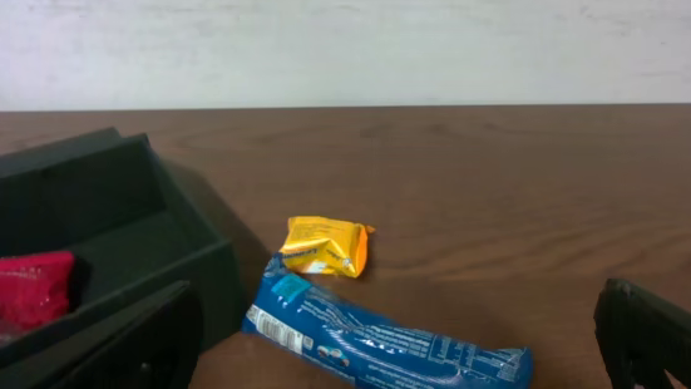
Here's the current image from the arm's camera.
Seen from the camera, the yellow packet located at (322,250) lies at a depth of 12.1 inches.
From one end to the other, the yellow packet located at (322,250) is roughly 2.4 inches.
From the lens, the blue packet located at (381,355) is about 8.8 inches away.
